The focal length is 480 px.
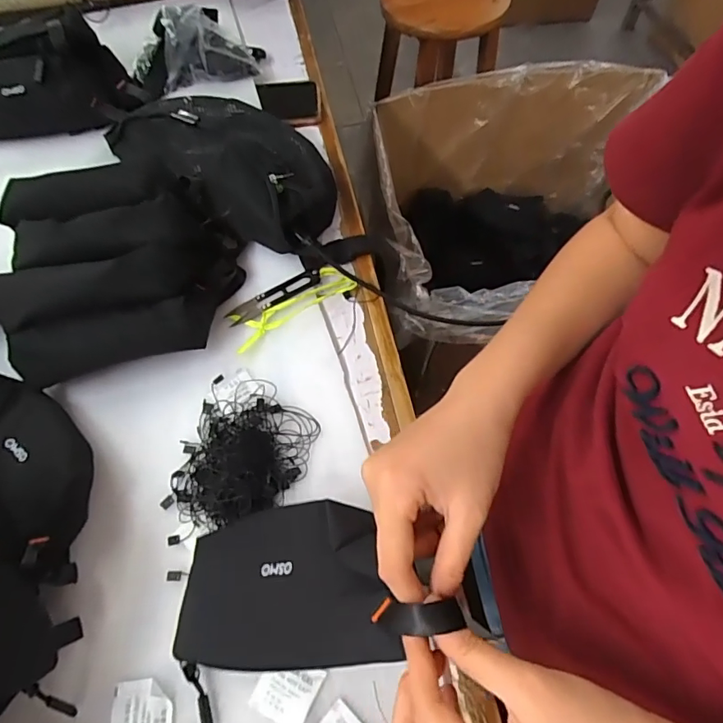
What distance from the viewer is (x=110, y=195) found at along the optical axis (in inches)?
17.34

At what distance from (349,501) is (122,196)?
1.120 feet

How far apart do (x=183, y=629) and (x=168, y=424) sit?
17.0 centimetres

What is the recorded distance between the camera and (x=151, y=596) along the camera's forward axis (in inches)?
14.47

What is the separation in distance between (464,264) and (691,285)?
976mm

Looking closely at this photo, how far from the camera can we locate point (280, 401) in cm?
43.4

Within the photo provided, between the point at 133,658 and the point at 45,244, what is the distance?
0.354 metres

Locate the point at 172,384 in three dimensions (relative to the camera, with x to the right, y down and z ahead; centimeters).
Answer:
(-17.7, 2.2, 44.8)

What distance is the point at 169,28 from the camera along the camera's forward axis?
59.5 cm

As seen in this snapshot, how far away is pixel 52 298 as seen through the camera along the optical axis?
16.15 inches

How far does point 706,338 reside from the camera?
8.16 inches

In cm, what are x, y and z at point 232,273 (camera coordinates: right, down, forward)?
(-13.2, -9.0, 48.7)

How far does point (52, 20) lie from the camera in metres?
0.555

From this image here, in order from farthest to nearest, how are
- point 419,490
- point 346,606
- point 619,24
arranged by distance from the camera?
1. point 619,24
2. point 346,606
3. point 419,490

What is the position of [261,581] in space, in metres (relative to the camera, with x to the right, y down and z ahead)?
(-0.067, 0.148, 0.321)

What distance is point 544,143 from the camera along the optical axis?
1.059m

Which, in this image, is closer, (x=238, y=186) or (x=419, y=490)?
(x=419, y=490)

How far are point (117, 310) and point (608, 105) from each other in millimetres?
1032

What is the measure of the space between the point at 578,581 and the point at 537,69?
3.196 ft

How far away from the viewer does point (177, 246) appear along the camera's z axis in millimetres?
445

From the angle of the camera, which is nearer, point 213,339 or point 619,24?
point 213,339

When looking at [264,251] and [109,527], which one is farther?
[264,251]

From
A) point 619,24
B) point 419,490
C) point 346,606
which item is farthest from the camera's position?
point 619,24
